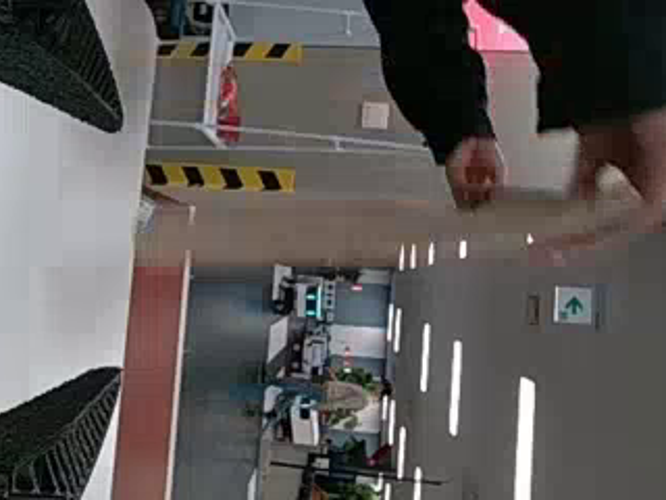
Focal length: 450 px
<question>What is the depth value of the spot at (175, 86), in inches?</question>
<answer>83.8 inches</answer>
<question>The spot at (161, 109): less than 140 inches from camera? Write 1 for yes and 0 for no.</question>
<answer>1</answer>
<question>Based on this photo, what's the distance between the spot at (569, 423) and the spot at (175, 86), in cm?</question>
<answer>334.7 centimetres</answer>
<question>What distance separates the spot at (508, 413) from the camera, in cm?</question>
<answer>440.4 centimetres</answer>
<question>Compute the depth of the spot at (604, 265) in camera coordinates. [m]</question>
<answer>2.943 metres</answer>
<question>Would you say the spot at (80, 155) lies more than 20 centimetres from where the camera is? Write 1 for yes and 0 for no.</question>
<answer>1</answer>
